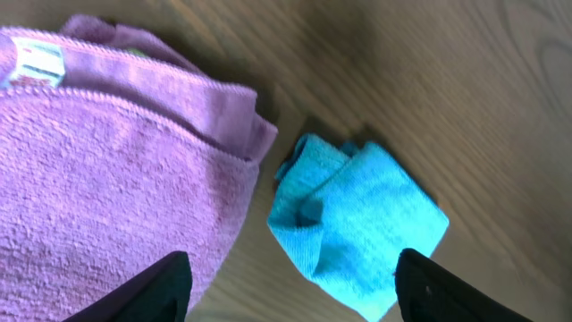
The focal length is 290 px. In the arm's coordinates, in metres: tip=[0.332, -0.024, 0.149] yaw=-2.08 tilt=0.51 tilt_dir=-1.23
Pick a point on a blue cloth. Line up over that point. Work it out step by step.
Blue cloth: pixel (354, 213)
Going straight down, the gripper lands at: (237, 206)
Gap right in the picture ≈ 0.108 m
Gap up in the picture ≈ -0.022 m
Picture right, in the arm's axes = (cos(yaw), sin(yaw)) = (cos(-2.08), sin(-2.08)) = (-0.487, -0.873)
Picture up, in the arm's axes = (-sin(yaw), cos(yaw)) = (0.873, -0.487)
Move = gap right × picture right + gap up × picture up = 0.108 × (-0.487, -0.873) + (-0.022) × (0.873, -0.487) = (-0.072, -0.084) m
New position = tip + move = (0.332, -0.024) + (-0.072, -0.084) = (0.260, -0.108) m
Length of the move = √((-0.072)² + (-0.084)²) = 0.111 m
Lined up to begin with (within 0.02 m)? 0.111 ≥ 0.02, so no
